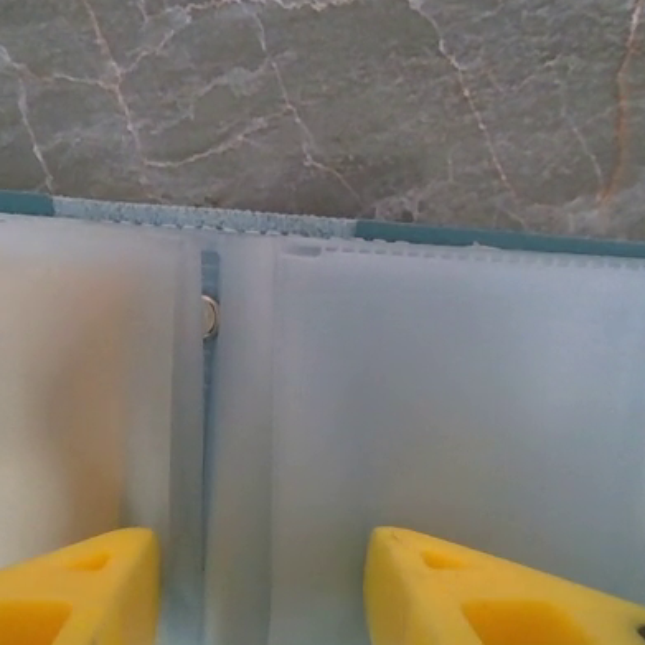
The card holder @ (485,398) is to the right of the end effector, true?
[A] No [B] Yes
Answer: [B]
Looking at the wrist camera feed, what's the up/down separation between the card holder @ (485,398) and the gripper's pointing line?
[A] 26 millimetres down [B] 26 millimetres up
Answer: [B]
At what distance from the camera does the card holder @ (485,398) appear?
[A] 84 millimetres [B] 145 millimetres [C] 250 millimetres
Answer: [A]
